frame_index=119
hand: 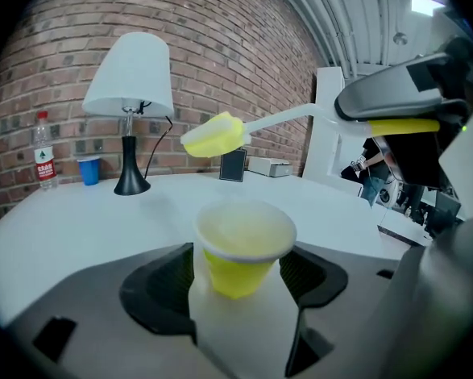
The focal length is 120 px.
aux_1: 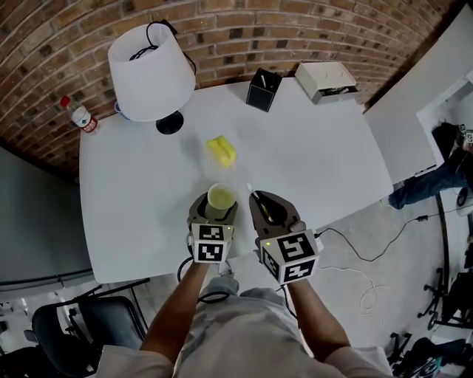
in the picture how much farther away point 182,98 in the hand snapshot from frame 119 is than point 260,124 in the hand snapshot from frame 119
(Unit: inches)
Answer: 9.9 inches.
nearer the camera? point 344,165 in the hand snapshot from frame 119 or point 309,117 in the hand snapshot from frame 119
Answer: The nearer one is point 309,117 in the hand snapshot from frame 119.
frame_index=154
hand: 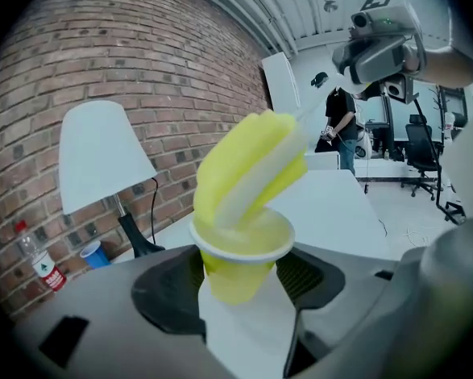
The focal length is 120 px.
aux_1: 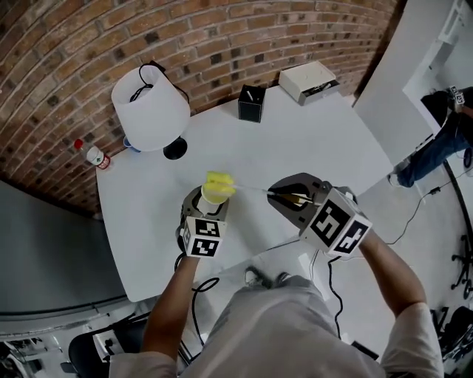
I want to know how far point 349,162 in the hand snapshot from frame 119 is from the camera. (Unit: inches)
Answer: Maybe 58.8 inches.
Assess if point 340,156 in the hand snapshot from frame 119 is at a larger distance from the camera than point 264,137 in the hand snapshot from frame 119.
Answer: Yes
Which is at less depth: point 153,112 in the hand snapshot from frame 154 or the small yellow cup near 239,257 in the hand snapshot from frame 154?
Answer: Pretty sure it's the small yellow cup near 239,257 in the hand snapshot from frame 154.
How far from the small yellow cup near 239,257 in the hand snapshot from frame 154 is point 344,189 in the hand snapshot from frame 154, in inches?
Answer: roughly 21.1 inches
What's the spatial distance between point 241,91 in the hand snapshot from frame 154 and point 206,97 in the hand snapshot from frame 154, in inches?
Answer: Straight line: 15.9 inches.
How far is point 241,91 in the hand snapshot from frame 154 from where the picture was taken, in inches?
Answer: Its depth is about 30.4 inches.
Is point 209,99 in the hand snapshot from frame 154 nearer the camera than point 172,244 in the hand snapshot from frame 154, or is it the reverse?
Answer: Point 172,244 in the hand snapshot from frame 154 is nearer.
